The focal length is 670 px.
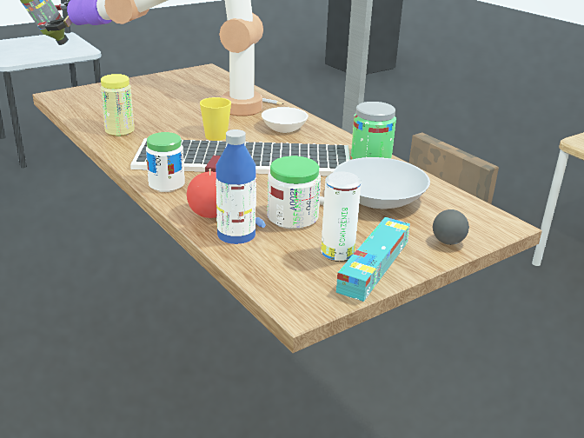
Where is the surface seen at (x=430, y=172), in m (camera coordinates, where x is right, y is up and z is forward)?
(0.565, 0.190, 2.757)

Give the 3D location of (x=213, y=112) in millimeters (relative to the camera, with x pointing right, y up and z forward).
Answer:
(-166, 225, 1410)

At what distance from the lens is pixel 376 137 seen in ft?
4.29

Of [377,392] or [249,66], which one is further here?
[377,392]

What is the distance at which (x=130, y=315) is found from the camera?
2.04 metres

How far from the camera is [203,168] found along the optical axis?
4.288 ft

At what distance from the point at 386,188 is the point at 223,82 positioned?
710 millimetres

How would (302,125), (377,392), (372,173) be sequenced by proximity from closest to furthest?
(372,173) < (302,125) < (377,392)

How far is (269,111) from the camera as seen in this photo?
1538 millimetres

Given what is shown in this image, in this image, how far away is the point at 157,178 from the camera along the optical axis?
1215 mm

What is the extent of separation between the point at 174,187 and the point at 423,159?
1727 mm

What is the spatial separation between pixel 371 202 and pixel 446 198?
17.3cm

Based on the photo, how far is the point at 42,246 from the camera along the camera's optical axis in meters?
2.36

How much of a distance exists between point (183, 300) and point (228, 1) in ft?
3.27

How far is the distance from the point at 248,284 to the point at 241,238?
0.12m

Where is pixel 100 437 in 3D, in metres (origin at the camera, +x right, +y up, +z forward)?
(-0.468, -0.533, 1.621)

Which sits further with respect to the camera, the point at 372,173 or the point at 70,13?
the point at 70,13

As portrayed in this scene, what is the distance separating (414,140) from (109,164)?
1.71 metres

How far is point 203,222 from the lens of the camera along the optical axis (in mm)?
1143

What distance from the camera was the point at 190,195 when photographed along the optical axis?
1.12 metres

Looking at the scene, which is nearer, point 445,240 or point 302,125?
point 445,240

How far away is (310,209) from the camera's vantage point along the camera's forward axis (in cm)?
111.9

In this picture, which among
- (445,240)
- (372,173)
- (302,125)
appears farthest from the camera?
(302,125)
